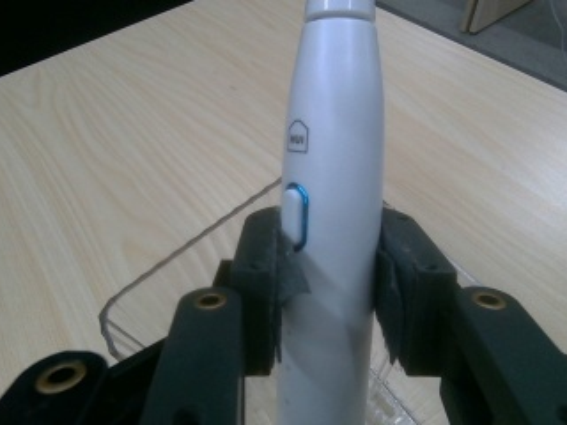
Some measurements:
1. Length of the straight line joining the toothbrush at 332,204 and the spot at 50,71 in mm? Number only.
425
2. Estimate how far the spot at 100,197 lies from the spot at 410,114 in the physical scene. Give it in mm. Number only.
251
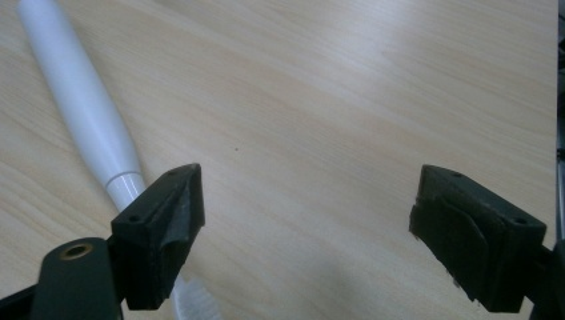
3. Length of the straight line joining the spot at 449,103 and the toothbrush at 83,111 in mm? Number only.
231
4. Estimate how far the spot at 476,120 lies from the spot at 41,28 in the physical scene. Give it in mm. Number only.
287
